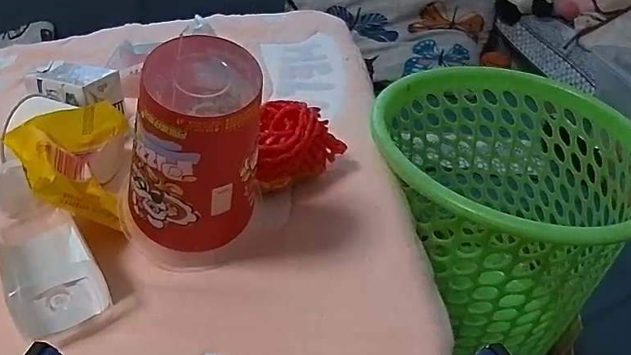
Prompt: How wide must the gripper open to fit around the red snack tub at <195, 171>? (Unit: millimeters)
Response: 60 mm

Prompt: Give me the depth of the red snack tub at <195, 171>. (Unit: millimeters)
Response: 230 mm

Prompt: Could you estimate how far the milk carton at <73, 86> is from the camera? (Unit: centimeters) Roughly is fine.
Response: 38 cm

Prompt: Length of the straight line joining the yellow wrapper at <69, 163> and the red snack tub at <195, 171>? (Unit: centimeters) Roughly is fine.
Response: 11 cm

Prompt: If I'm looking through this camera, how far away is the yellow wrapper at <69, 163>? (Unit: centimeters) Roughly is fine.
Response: 29 cm

